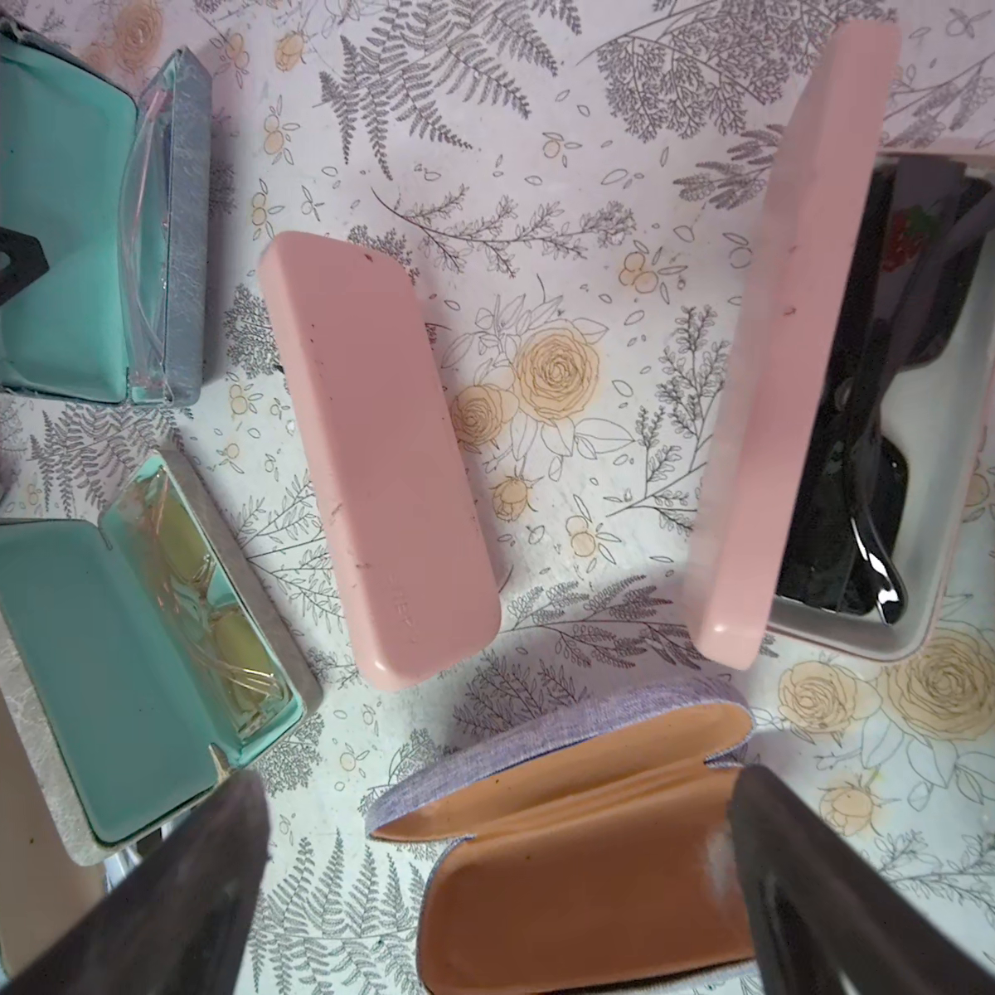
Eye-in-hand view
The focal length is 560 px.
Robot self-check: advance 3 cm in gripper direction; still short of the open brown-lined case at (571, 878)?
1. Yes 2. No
1
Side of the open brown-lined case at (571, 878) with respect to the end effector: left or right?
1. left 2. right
2
